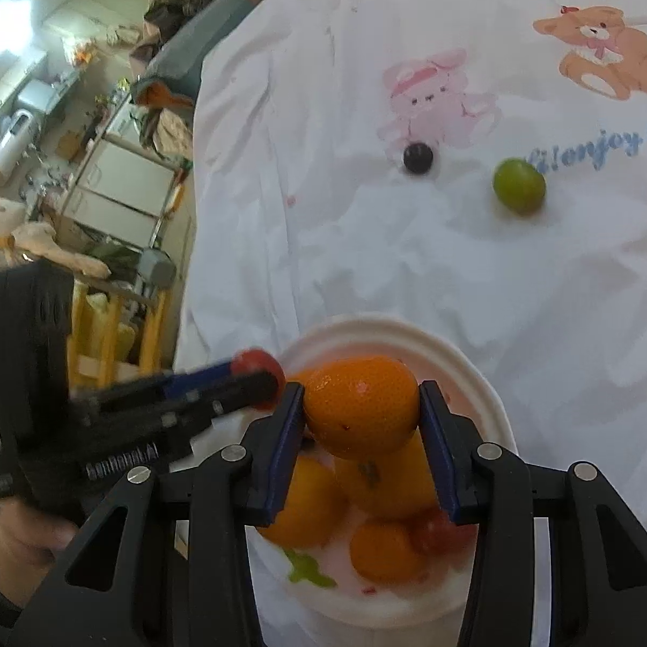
Someone wants to drag the orange near (361,405) to the green fruit near (519,185). Do they drag it right or left in the picture?
right
Does the orange near (361,405) measure narrower than 8 centimetres?
Yep.
To get to the green fruit near (519,185), what vertical direction in the photo does the orange near (361,405) need to move in?
up
The green fruit near (519,185) is the target. Does the orange near (361,405) need to go farther from the camera or closer to it to reach it? Answer with one word.
farther
